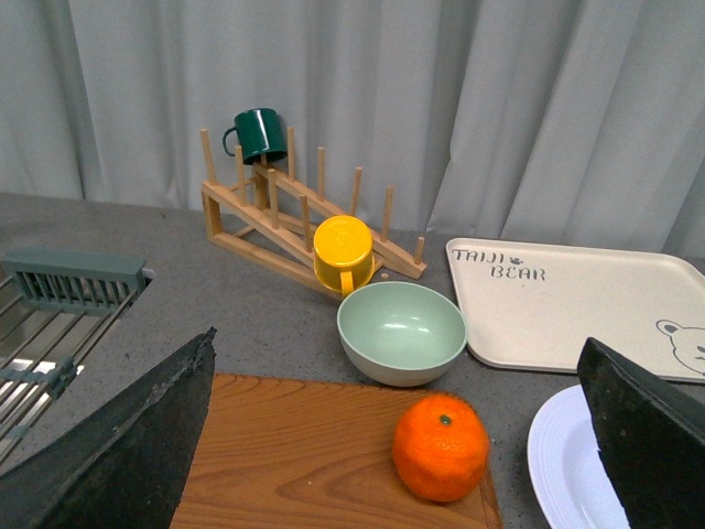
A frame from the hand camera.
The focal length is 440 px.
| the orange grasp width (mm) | 74 |
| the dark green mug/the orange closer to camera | orange |
